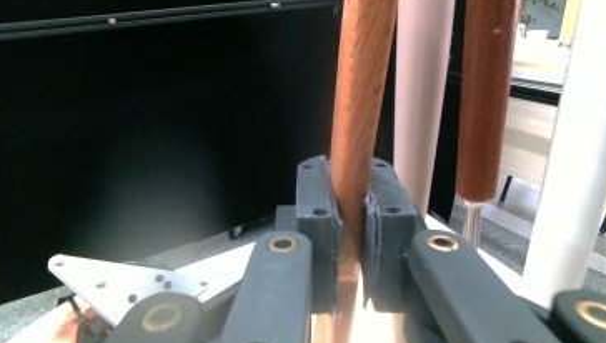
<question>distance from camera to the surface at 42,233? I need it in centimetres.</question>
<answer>The distance from the camera to the surface at 42,233 is 121.2 centimeters.</answer>
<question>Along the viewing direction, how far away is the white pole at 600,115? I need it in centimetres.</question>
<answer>The distance between the lens and the white pole at 600,115 is 10.9 centimeters.</answer>
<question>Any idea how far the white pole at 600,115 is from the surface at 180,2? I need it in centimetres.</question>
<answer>The direct distance between the white pole at 600,115 and the surface at 180,2 works out to 120.9 centimeters.</answer>
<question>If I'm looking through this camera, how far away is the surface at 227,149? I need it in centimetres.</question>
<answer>The camera is separated from the surface at 227,149 by 137.4 centimeters.</answer>
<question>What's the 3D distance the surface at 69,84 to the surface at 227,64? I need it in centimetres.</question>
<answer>The real-world distance between the surface at 69,84 and the surface at 227,64 is approximately 48.0 centimeters.</answer>
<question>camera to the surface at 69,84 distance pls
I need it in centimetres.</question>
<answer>From where the picture was taken, the surface at 69,84 is about 106.9 centimeters away.</answer>
